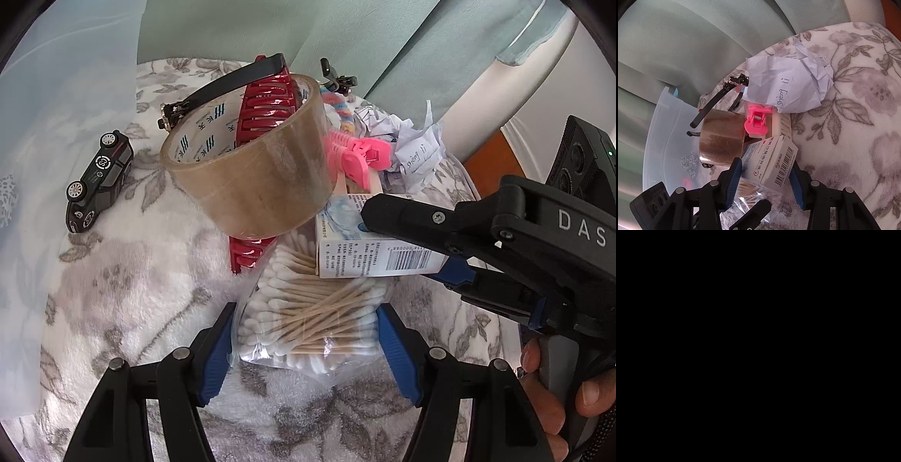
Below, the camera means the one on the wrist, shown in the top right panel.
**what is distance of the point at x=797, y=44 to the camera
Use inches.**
approximately 3.8 in

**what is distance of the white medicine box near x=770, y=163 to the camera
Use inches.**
approximately 3.6 in

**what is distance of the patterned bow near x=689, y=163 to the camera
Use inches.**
approximately 9.8 in

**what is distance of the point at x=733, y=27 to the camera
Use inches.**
approximately 7.2 in

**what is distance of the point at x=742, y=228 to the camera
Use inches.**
approximately 2.9 in

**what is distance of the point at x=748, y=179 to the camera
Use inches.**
approximately 3.7 in

